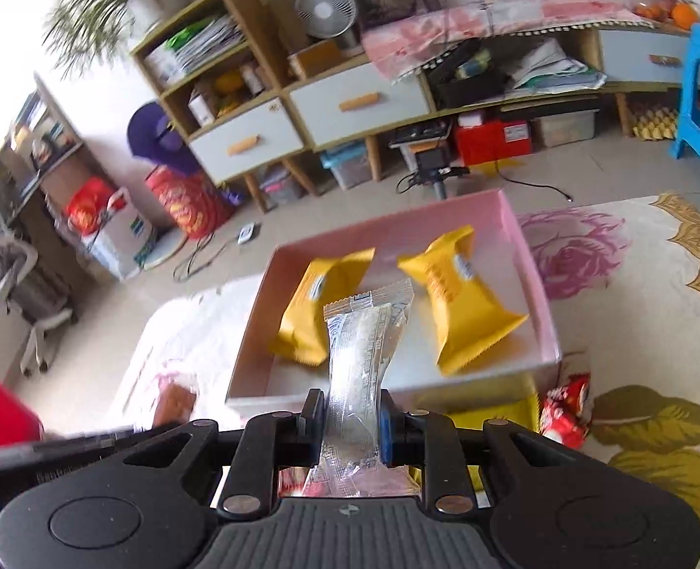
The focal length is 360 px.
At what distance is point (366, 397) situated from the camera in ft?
0.442

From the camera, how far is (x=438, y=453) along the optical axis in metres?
0.072

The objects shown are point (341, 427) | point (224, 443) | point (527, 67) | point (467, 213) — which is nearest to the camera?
point (224, 443)

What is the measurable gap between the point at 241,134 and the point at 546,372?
1123 millimetres

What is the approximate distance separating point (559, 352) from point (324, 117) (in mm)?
996

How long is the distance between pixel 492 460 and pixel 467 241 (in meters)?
0.254

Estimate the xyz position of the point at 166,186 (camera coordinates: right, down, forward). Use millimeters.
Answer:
(-733, -402, 1289)

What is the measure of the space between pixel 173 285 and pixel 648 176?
1.658 meters

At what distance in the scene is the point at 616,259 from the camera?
268 millimetres

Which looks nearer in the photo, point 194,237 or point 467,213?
point 467,213

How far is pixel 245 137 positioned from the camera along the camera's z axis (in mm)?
1068

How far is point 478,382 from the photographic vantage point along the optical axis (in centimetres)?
20.9

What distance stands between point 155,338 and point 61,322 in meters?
1.959

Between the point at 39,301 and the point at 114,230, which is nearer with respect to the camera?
the point at 114,230

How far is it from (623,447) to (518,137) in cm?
101.4

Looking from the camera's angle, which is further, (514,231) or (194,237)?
(194,237)

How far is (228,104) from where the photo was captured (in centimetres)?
107.7

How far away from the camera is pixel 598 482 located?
51mm

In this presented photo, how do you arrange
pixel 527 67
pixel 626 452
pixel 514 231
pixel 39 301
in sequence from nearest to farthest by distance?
pixel 626 452, pixel 514 231, pixel 527 67, pixel 39 301

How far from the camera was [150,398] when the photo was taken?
0.392m

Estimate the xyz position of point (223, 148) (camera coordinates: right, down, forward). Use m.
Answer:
(-0.419, -0.458, 1.102)

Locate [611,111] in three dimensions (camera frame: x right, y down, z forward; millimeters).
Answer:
(921, -636, 930)

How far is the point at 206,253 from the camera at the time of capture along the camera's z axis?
1339 mm
